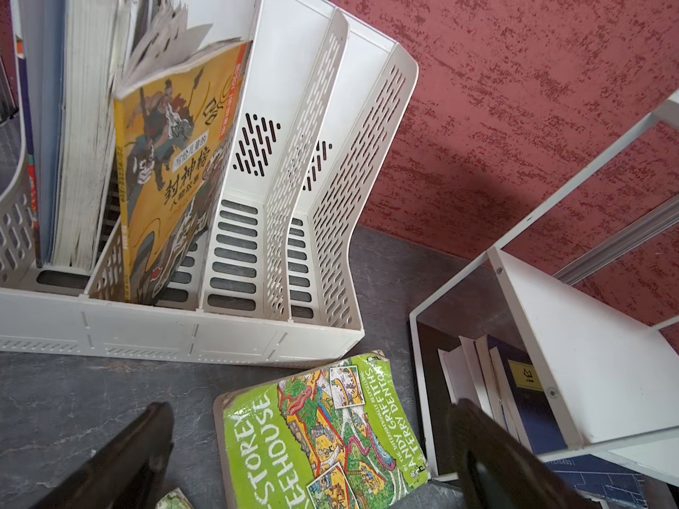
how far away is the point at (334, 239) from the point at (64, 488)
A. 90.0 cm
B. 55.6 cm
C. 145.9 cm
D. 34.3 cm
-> D.
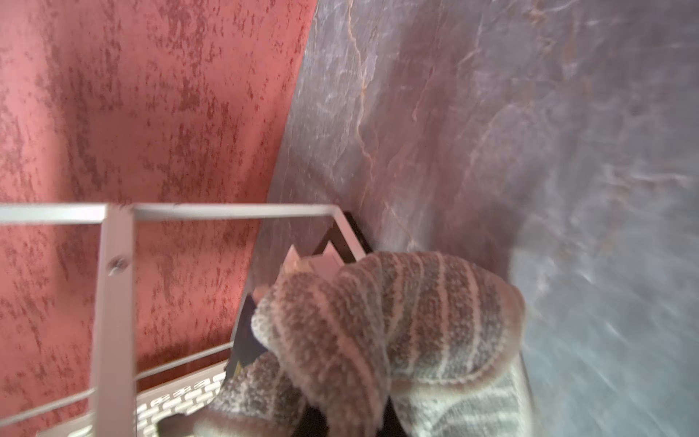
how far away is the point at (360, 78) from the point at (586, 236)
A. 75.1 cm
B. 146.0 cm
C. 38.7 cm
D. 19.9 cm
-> D.
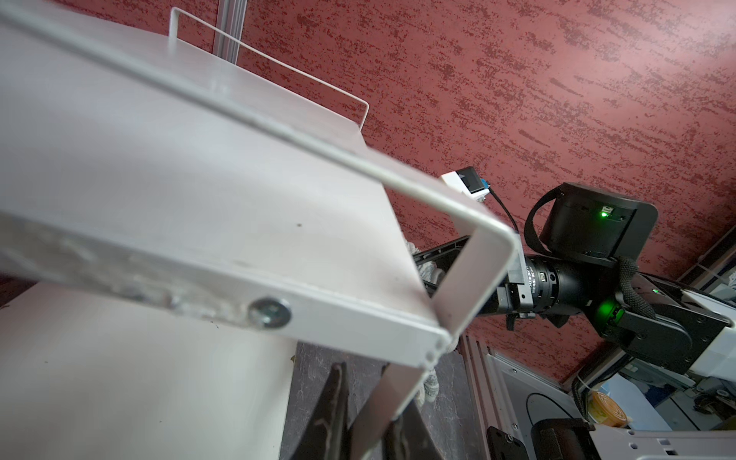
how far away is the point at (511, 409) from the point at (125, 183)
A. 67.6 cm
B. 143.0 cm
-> A.
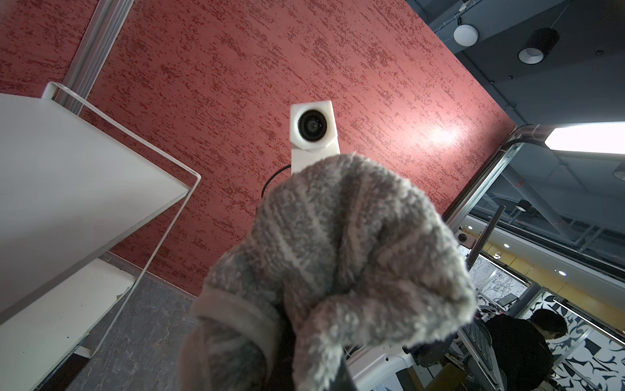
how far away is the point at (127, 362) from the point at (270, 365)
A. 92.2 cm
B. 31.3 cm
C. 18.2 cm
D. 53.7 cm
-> D.
